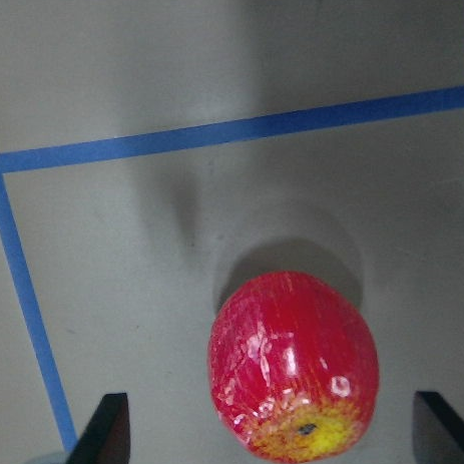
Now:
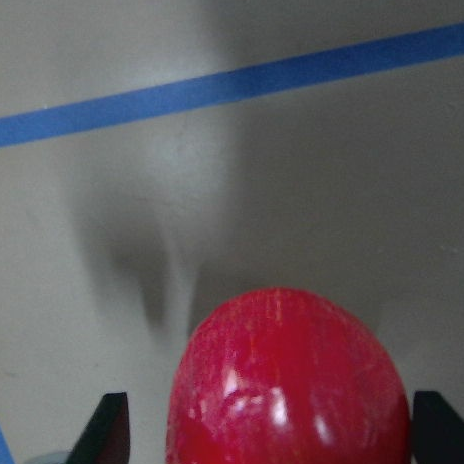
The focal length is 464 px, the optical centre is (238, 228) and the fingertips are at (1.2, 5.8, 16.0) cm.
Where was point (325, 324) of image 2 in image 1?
[322, 294]
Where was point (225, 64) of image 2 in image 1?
[248, 114]
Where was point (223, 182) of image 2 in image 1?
[243, 196]
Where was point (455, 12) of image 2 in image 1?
[411, 86]
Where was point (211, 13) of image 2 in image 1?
[240, 78]
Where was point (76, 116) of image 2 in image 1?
[137, 144]
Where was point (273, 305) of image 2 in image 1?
[286, 282]
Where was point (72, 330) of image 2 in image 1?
[121, 299]
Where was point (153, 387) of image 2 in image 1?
[180, 344]
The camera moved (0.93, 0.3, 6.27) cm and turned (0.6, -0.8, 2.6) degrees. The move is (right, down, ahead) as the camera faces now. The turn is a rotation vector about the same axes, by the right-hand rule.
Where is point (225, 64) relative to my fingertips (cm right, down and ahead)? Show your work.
Same point in image 1: (248, 114)
Lens distortion: small
Without the rotation = (248, 114) rotated by (-0.6, 0.8, -2.6) degrees = (249, 119)
Shift in y = 119 - 64 = 55 px
Pixels from centre = 119 - 228 = -109 px
Depth = (focal length · move down - pixels from centre · move ahead) / shift = (464 · 0.3 - (-109) · 6.27) / 55 = (139.2 - (-683.43)) / 55 = 822.63 / 55 = 15.0 cm
Right of the camera = (x - centre x) · depth / focal length = (225 - 238) · 15.0 / 464 = -0.4 cm
Down from the camera = (y - centre y) · depth / focal length = (64 - 228) · 15.0 / 464 = -5.3 cm
Offset = (right, down, depth) - fingertips = (-0.4, -5.3, 15.0) - (1.2, 5.8, 16.0) = (-1.6, -11.1, -1.0) cm
Between the fingers? no
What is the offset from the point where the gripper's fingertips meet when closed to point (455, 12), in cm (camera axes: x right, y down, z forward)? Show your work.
Same point in image 1: (411, 86)
Lens distortion: small
Without the rotation = (411, 86) rotated by (-0.6, 0.8, -2.6) degrees = (411, 83)
Shift in y = 83 - 12 = 71 px
Pixels from centre = 83 - 228 = -145 px
Depth = (focal length · move down - pixels from centre · move ahead) / shift = (464 · 0.3 - (-145) · 6.27) / 71 = (139.2 - (-909.15)) / 71 = 1048.35 / 71 = 14.8 cm
Right of the camera = (x - centre x) · depth / focal length = (455 - 238) · 14.8 / 464 = 6.9 cm
Down from the camera = (y - centre y) · depth / focal length = (12 - 228) · 14.8 / 464 = -6.9 cm
Offset = (right, down, depth) - fingertips = (6.9, -6.9, 14.8) - (1.2, 5.8, 16.0) = (5.7, -12.7, -1.2) cm
Between the fingers? no
